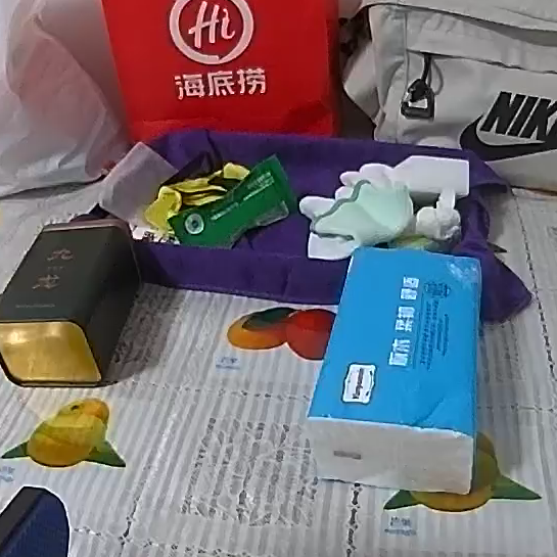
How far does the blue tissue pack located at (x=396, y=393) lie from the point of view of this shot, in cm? Maybe 32.3 centimetres.
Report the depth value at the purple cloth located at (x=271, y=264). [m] Maybe 0.461 metres.
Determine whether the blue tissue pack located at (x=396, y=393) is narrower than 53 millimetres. No.
